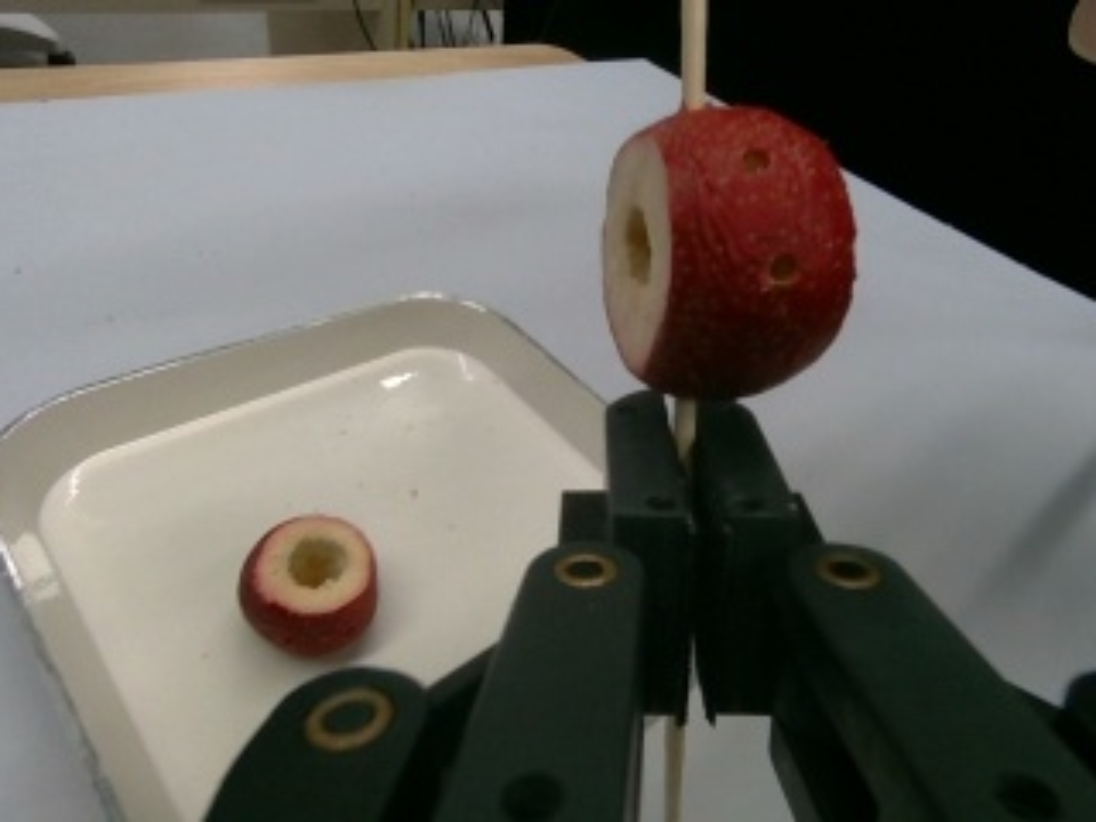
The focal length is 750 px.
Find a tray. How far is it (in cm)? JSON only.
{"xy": [392, 419], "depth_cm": 23.1}
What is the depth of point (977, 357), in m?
0.34
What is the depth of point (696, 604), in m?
0.08
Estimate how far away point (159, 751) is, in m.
0.15
